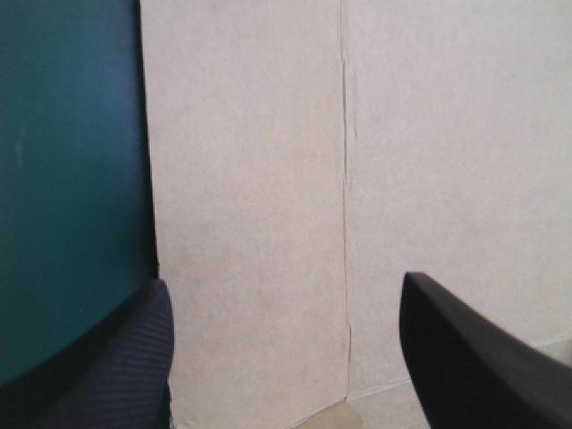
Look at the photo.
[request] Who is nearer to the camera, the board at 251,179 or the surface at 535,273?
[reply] The board at 251,179 is closer to the camera.
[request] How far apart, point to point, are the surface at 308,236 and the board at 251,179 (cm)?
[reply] Best guess: 4.4 centimetres.
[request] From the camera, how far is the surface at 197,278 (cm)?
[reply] It's about 21.4 centimetres away.
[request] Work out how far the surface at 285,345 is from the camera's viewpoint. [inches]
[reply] 9.2 inches.
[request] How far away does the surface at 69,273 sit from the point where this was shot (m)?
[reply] Somewhere near 0.193 metres.
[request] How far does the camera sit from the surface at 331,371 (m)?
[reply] 0.245 metres.
